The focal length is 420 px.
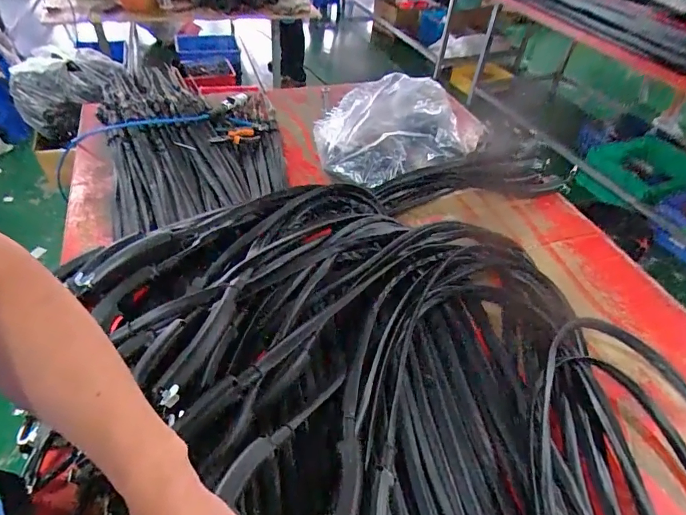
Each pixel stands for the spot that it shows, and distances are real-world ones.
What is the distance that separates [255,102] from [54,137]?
27.79 inches

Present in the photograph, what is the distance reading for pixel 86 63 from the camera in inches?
58.14

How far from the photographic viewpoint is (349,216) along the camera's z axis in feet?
2.90

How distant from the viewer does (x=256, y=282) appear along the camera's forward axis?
2.315 feet

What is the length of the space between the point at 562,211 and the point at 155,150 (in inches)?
42.61

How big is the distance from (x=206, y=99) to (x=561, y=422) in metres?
1.24

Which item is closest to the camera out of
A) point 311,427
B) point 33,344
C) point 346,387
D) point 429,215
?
point 33,344

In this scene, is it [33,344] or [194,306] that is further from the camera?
[194,306]

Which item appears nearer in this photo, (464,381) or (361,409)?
(361,409)

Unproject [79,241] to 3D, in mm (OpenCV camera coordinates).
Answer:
(-584, -35, 932)

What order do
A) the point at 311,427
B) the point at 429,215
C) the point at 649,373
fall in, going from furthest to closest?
the point at 429,215
the point at 649,373
the point at 311,427

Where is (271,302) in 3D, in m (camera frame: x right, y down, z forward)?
(-0.118, 0.076, 0.700)

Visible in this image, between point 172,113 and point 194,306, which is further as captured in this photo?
point 172,113

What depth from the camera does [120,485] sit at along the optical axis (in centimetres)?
34.9

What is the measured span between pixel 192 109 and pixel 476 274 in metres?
0.89

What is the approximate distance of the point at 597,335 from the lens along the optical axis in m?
0.80

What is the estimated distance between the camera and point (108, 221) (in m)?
0.98

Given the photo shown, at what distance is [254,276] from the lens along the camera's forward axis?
2.323 feet

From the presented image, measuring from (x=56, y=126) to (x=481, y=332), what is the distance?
148.8cm

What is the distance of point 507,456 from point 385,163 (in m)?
0.73

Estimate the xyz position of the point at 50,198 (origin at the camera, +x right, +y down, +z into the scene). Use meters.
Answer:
(-1.460, -0.295, 2.099)

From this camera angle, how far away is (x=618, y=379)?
0.76 meters

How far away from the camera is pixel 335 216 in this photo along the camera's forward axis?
34.78 inches
